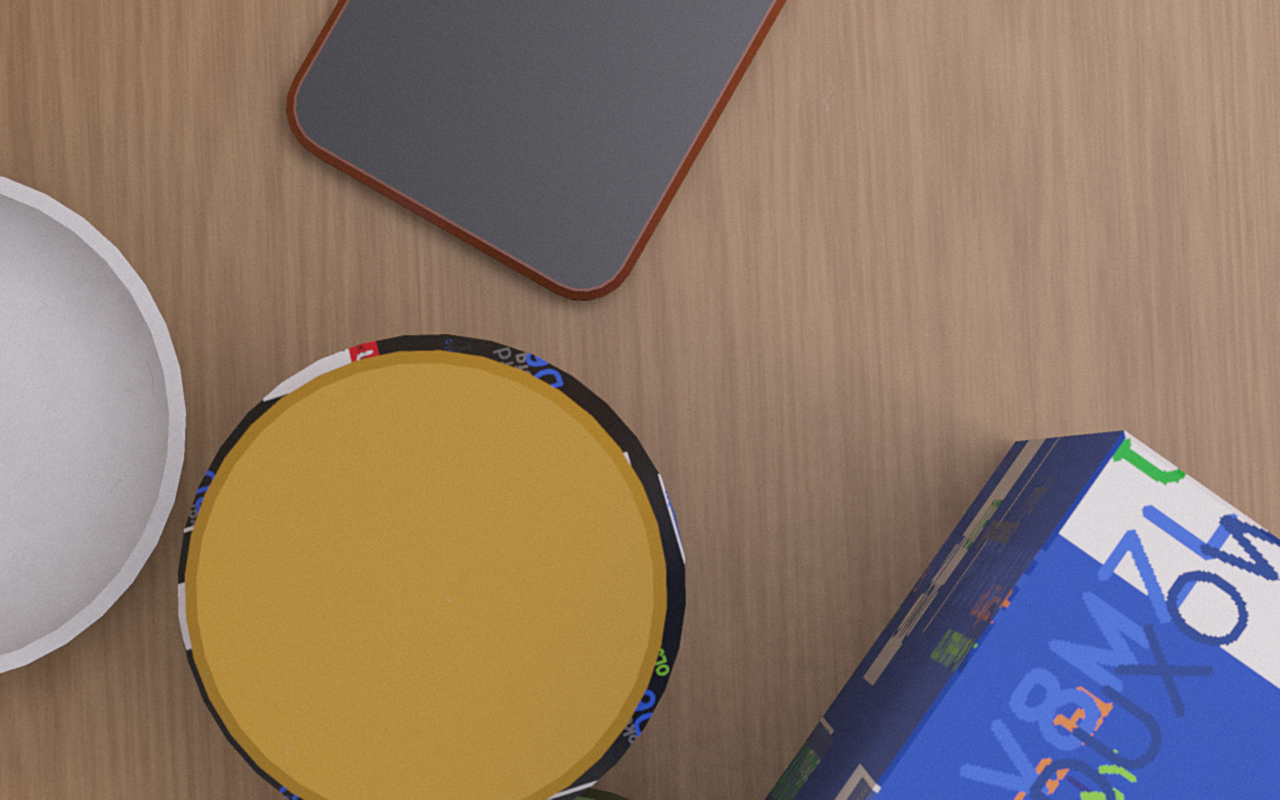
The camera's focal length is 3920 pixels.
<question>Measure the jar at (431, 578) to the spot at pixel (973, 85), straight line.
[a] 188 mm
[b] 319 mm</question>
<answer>[a]</answer>
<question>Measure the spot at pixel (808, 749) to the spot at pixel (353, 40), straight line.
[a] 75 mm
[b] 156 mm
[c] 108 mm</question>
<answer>[b]</answer>
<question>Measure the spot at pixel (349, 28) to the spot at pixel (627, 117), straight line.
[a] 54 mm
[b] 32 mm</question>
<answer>[a]</answer>
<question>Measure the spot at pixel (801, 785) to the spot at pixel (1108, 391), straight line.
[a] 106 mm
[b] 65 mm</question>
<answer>[a]</answer>
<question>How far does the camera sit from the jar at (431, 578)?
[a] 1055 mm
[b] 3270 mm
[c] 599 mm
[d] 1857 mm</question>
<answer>[c]</answer>
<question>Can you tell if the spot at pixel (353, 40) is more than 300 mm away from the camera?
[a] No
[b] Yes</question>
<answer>[b]</answer>
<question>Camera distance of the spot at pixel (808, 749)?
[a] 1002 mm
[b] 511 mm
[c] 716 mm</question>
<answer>[c]</answer>
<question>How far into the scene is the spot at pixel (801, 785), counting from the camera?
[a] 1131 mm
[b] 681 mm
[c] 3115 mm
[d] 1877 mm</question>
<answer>[b]</answer>
